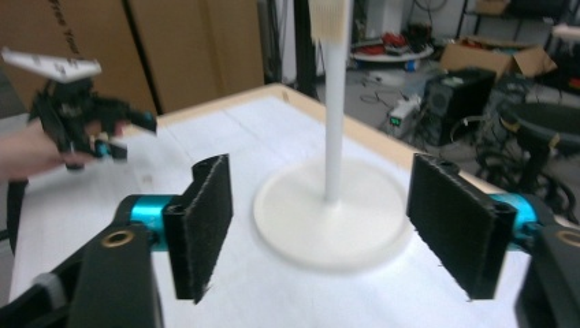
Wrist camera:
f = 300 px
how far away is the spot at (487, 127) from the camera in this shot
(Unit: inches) 60.7 in
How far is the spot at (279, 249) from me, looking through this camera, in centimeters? 33.1 cm
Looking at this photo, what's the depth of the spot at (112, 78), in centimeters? 177.9 cm
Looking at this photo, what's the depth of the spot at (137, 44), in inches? 70.6 in
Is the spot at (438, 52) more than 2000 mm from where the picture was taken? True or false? true
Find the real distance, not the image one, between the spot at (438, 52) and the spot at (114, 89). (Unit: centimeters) 287.2 cm
